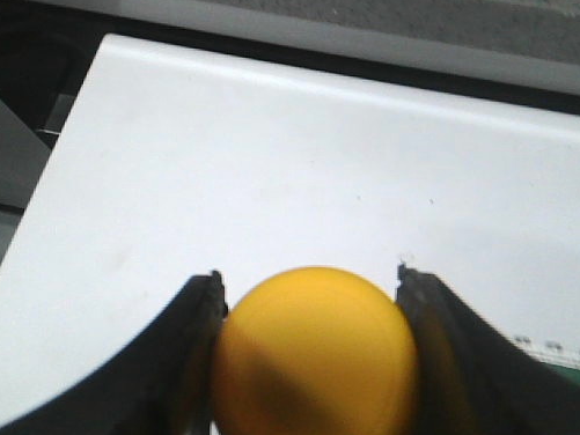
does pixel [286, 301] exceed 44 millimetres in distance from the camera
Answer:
Yes
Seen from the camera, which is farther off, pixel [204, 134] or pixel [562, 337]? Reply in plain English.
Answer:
It's pixel [204, 134].
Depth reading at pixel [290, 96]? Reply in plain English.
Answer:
That's 370 millimetres.
